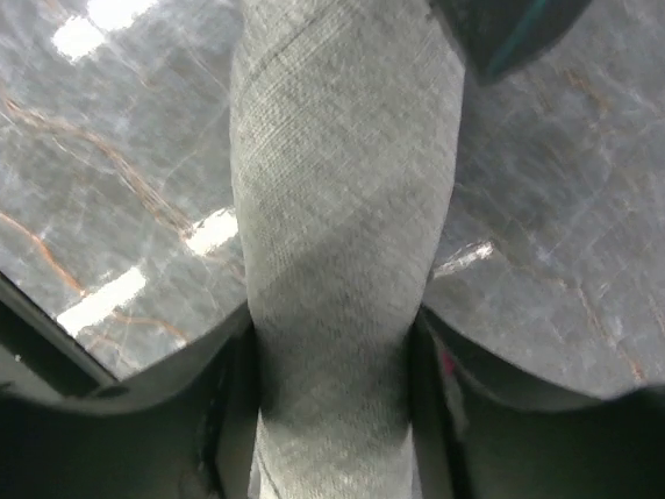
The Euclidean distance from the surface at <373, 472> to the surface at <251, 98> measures 10.0 centimetres.
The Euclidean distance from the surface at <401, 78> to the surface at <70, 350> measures 15.0 centimetres.
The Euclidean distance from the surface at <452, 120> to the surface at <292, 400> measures 8.0 centimetres.
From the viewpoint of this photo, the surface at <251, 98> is 10.0 centimetres away.
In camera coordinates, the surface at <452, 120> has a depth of 10.5 centimetres.
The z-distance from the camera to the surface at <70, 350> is 16.6 centimetres.
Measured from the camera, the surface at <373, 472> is 12.1 centimetres away.
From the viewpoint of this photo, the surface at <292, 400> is 11.8 centimetres away.
